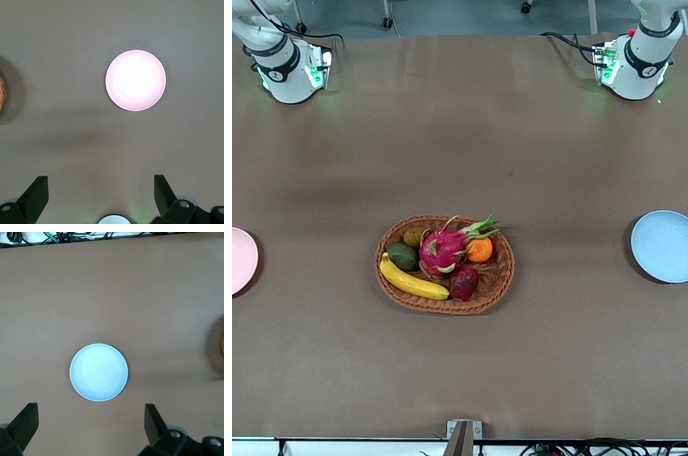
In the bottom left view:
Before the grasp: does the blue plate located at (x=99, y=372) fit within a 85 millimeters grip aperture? No.
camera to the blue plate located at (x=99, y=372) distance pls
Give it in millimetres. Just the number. 633
